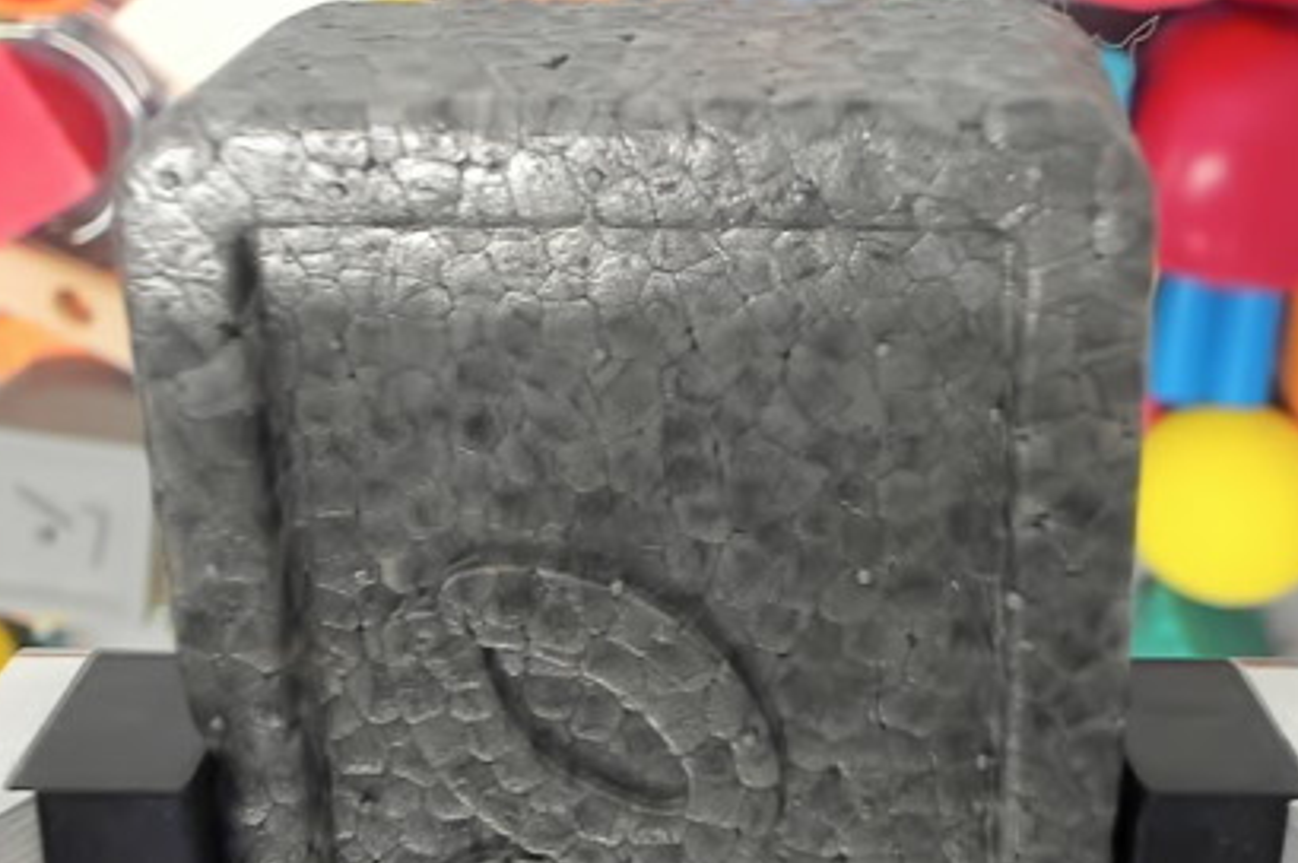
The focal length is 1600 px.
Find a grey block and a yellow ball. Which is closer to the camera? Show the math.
Grey block: pixel (642, 375), depth ≈ 8.3 cm
Yellow ball: pixel (1236, 525), depth ≈ 47.4 cm
Compare the depths: 8.3 < 47.4
Answer: grey block
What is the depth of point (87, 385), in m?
0.475
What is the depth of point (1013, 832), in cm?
9.0
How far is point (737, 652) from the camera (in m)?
0.089
